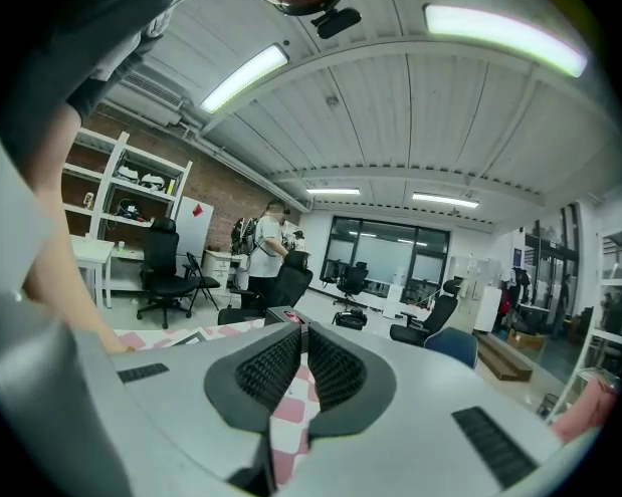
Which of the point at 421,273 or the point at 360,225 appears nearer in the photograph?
the point at 421,273

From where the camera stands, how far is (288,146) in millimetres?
2454

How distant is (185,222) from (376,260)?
4.600 meters

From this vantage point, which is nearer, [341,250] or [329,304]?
[329,304]

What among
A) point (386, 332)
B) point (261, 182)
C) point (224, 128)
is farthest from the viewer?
point (261, 182)

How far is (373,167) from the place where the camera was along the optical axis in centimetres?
247.6

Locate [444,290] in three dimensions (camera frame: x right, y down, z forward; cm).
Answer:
(169.9, 52.9, 154.4)

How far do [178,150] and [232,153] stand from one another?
123.2 centimetres

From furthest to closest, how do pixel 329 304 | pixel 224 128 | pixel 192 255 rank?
pixel 329 304 → pixel 224 128 → pixel 192 255

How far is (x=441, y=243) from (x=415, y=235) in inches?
31.27

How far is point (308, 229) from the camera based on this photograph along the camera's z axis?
5.196 m

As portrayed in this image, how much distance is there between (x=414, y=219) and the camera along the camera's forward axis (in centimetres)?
387.3

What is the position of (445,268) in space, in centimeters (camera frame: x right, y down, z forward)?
(368.9, 54.0, 338.4)

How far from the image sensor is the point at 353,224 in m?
4.766

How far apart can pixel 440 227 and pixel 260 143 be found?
4.905 meters

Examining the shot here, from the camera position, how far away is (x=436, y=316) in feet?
4.611

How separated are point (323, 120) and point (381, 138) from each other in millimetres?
855

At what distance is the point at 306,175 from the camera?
3.142m

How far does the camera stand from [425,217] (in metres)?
3.591

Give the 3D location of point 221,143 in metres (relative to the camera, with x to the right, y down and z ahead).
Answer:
(-1.834, -2.202, 2.493)

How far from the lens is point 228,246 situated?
10.502ft

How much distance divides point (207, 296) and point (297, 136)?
122.18 inches

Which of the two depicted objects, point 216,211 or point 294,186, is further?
point 294,186
